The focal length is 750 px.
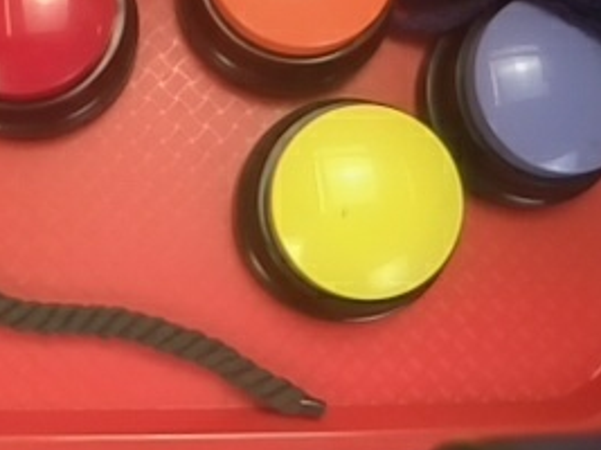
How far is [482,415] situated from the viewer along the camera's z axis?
11.83 inches

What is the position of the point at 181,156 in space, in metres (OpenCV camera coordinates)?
(-0.045, -0.027, 0.292)

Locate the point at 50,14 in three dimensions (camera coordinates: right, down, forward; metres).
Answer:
(-0.086, -0.075, 0.254)

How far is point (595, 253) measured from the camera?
0.32 meters

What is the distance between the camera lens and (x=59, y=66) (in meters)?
0.26

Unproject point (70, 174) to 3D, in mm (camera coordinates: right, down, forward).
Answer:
(-87, -21, 282)

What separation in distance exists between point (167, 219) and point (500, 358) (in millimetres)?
143

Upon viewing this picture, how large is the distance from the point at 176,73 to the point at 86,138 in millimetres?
44

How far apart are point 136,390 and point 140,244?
0.06 metres

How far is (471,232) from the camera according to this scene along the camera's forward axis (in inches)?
12.35

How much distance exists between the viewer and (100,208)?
0.926 ft

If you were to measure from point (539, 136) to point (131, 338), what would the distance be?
0.17 metres

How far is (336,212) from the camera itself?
0.27 m

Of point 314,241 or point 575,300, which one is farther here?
point 575,300

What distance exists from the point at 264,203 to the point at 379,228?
0.04 m

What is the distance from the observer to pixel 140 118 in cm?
29.0

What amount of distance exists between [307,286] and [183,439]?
0.238 feet

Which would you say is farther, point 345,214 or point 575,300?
point 575,300

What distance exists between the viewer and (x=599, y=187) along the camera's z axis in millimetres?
329

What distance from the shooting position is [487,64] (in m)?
0.29
